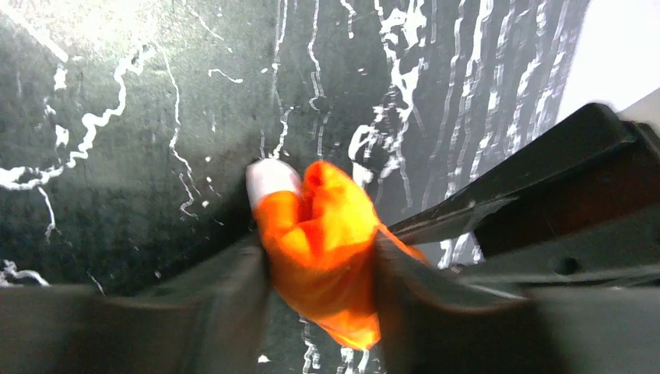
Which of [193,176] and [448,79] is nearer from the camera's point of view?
[193,176]

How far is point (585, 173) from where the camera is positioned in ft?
0.498

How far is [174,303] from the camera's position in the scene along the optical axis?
0.060 meters

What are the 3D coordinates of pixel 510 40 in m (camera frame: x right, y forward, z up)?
(0.174, 0.310, 0.139)

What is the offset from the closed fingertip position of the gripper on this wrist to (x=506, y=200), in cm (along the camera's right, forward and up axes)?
(9.0, 1.1, 1.3)

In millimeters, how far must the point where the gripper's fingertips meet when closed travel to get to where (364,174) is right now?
58

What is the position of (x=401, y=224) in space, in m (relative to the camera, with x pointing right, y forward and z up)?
(0.040, 0.174, -0.018)

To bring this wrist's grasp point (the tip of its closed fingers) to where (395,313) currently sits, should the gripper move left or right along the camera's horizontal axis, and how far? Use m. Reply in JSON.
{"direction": "right", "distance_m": 0.022}

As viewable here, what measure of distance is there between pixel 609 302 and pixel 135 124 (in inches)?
4.46

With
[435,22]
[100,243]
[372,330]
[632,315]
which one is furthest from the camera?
[435,22]

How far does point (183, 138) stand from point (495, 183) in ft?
0.458

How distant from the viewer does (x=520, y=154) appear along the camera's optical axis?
0.159 m

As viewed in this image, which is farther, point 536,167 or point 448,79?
point 448,79

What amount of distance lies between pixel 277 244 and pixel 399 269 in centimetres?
4.2

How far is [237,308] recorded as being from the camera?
8.8 cm

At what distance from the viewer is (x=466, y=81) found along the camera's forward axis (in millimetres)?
263

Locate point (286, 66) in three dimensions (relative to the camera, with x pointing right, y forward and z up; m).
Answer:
(-0.015, 0.135, 0.050)

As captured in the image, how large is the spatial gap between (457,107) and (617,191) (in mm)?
139

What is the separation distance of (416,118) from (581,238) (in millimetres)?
116

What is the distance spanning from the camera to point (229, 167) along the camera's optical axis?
129 mm

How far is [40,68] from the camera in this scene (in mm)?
82

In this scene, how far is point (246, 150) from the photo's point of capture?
132 mm

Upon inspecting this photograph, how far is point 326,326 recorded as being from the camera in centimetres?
12.6

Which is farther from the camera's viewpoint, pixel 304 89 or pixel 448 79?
pixel 448 79

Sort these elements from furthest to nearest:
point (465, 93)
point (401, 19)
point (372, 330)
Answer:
point (465, 93) > point (401, 19) > point (372, 330)

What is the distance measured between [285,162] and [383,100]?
75 mm

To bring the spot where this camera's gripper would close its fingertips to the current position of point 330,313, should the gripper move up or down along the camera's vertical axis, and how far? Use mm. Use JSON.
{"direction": "down", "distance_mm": 26}
